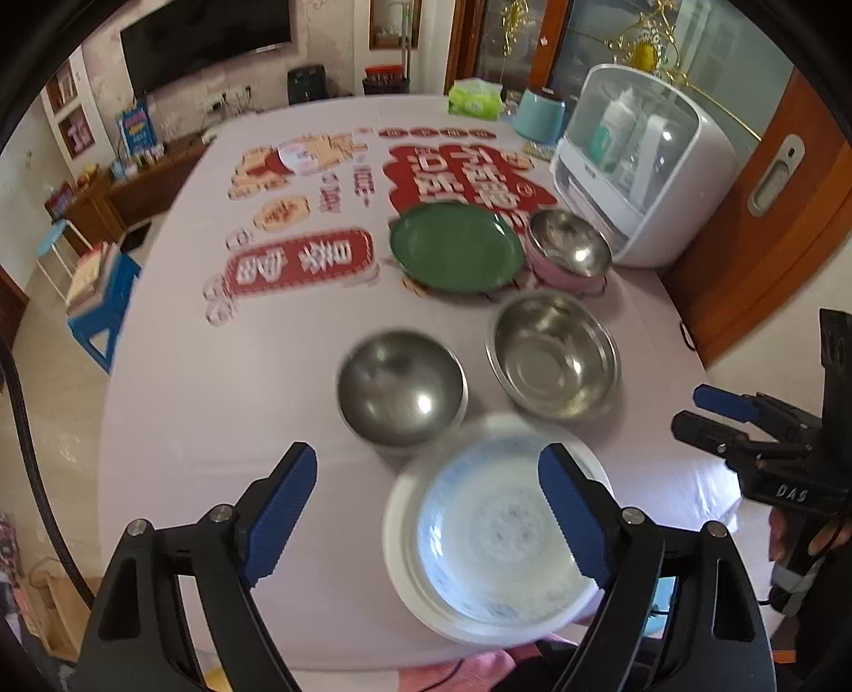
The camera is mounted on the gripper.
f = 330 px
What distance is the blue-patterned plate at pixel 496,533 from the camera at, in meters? I'd say 0.271 meters.
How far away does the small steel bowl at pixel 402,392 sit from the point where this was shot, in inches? About 11.7 inches.
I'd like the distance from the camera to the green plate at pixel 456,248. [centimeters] I'd say 41.5 centimeters.
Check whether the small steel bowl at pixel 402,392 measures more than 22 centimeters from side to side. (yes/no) No
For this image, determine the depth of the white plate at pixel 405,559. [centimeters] About 25.2 centimeters from the camera.
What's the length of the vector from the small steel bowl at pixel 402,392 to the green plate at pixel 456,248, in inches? It's about 8.7 inches.
